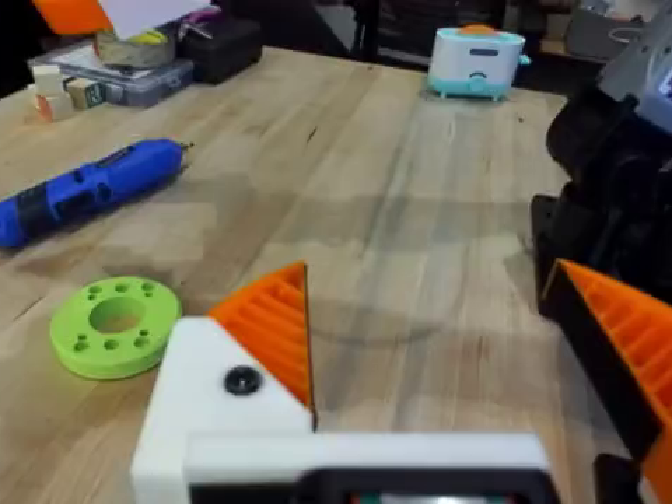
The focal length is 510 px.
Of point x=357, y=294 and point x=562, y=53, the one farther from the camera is point x=562, y=53.
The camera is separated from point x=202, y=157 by 59 centimetres.
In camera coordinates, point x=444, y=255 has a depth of 49 centimetres.
